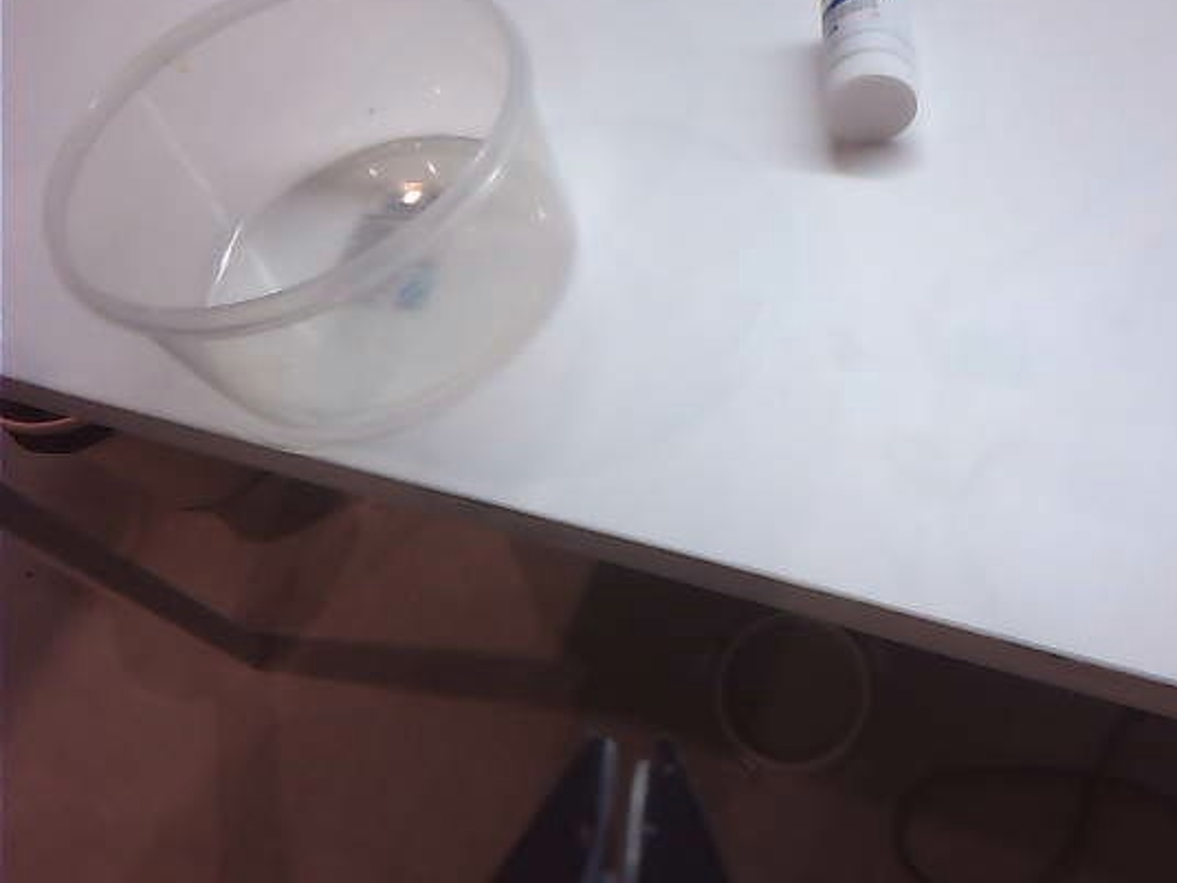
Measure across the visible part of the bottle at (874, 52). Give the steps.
Physical size: about 3.1 cm
Edge pixels: (823, 52), (914, 52)
Size in the image = 914 - 823 = 91 px
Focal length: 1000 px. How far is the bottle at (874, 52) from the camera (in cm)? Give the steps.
Depth = focal length * physical size / size in the image = 1000 * 3.1 / 91 = 34.1 cm
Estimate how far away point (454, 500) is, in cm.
31.1
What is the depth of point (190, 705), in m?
1.142
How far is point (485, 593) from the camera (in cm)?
115.0
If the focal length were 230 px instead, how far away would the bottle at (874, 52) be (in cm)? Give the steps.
Depth = focal length * physical size / size in the image = 230 * 3.1 / 91 = 7.8 cm
